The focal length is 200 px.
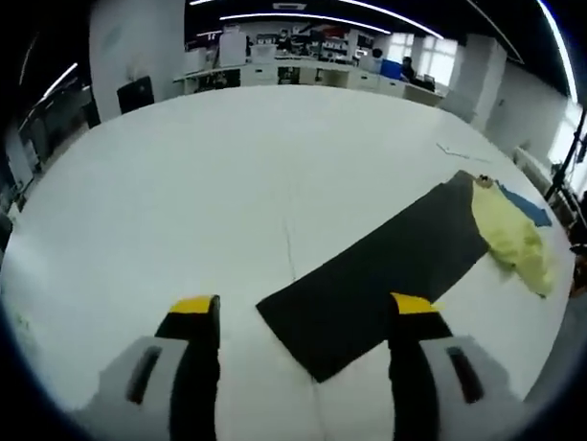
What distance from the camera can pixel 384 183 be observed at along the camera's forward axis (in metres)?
0.29

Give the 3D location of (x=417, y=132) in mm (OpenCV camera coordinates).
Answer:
(365, -255, 471)

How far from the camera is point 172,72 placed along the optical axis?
1.49 meters

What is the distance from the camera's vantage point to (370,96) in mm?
727

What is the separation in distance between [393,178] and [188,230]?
1.013 ft

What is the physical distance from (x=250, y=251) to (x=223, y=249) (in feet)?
0.10

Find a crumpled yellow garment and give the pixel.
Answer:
[511, 240]

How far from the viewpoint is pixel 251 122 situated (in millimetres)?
432

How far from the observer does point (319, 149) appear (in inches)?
13.66

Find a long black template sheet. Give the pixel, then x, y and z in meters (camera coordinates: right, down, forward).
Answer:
(378,270), at (0.086, 0.052, 0.188)

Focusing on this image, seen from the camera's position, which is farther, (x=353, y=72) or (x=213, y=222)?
(x=353, y=72)

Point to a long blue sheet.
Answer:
[527,207]

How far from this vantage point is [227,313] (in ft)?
0.52

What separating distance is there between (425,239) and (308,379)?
8.08 inches

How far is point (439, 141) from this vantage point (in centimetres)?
44.9

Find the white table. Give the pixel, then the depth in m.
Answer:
(225, 198), 0.253 m

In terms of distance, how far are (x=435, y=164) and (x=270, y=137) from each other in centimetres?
35.6

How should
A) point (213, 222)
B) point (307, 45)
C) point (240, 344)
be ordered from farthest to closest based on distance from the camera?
1. point (307, 45)
2. point (213, 222)
3. point (240, 344)

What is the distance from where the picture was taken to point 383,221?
0.767 ft

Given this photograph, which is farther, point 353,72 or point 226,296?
point 353,72

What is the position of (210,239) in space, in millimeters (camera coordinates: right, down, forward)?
(-92, 21, 210)
